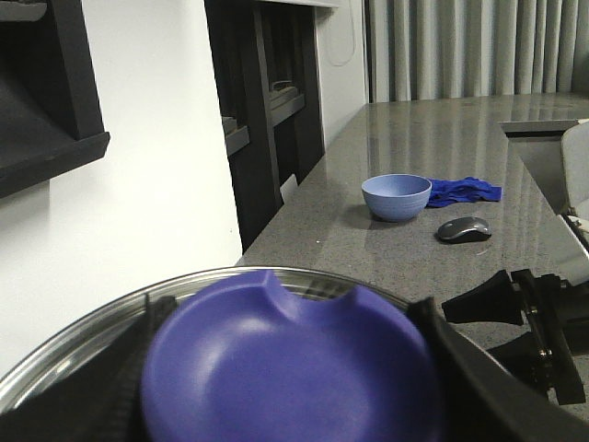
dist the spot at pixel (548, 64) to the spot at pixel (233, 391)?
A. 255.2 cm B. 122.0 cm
A. 255.2 cm
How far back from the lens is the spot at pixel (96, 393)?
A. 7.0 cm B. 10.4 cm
A. 7.0 cm
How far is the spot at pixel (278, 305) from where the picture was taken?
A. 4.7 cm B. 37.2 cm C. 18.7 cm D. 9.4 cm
D. 9.4 cm
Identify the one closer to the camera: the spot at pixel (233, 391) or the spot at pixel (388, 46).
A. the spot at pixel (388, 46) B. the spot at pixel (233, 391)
B. the spot at pixel (233, 391)
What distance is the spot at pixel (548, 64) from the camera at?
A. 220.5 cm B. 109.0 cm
A. 220.5 cm
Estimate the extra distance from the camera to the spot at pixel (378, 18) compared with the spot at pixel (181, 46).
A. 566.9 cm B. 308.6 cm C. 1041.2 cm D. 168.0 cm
D. 168.0 cm
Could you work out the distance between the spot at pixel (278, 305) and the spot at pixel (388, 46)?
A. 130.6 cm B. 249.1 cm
B. 249.1 cm
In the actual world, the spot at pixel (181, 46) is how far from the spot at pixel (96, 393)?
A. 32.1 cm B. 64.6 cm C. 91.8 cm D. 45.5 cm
B. 64.6 cm
